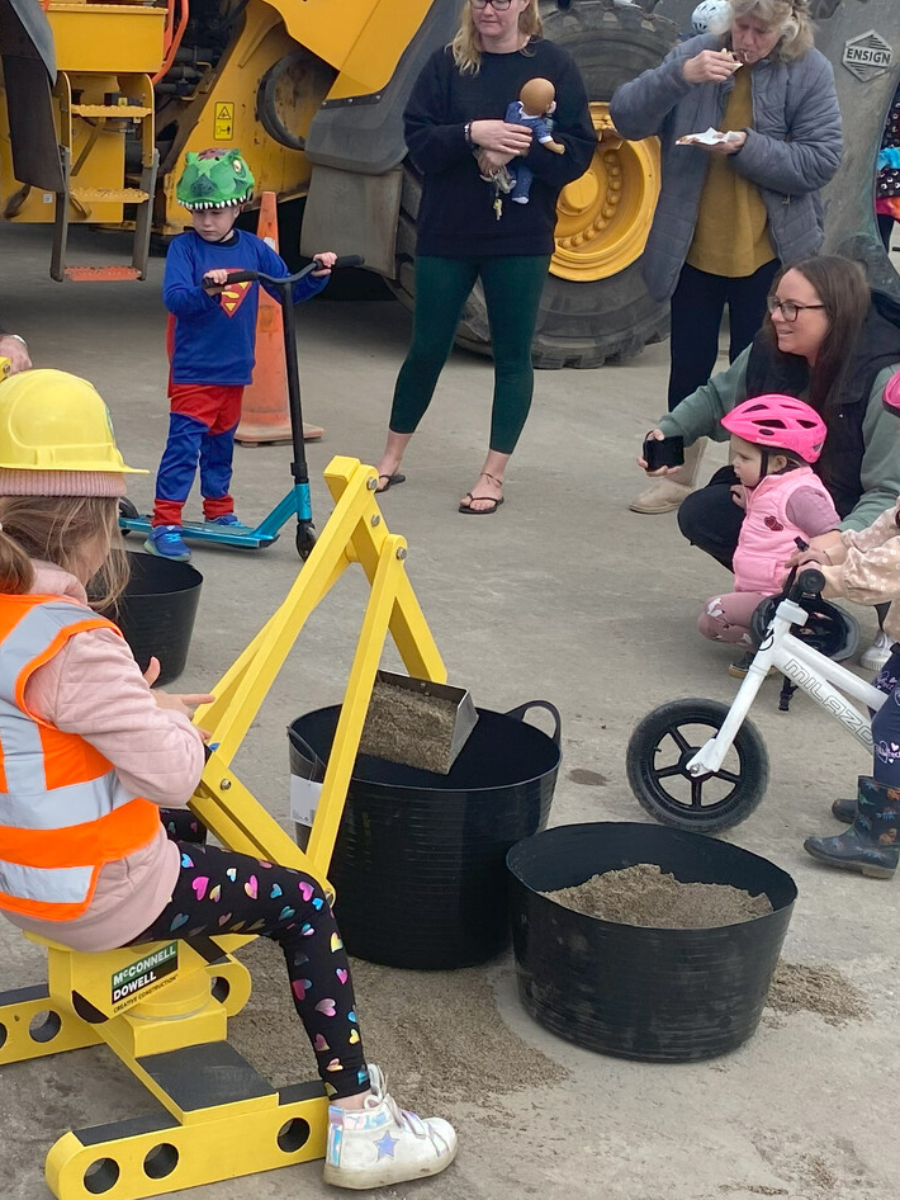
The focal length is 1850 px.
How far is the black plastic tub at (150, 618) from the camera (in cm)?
485.2
